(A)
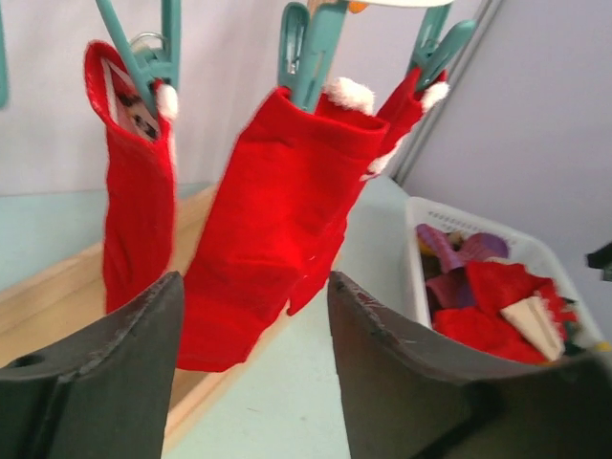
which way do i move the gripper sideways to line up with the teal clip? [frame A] left
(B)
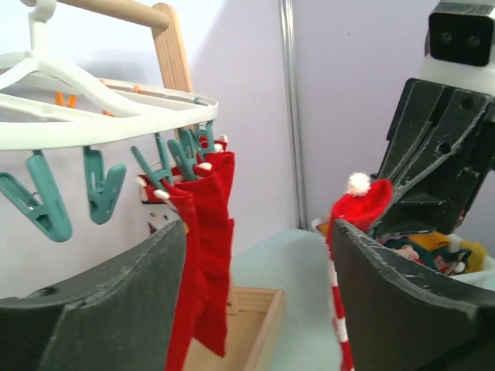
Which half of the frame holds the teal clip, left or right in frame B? left
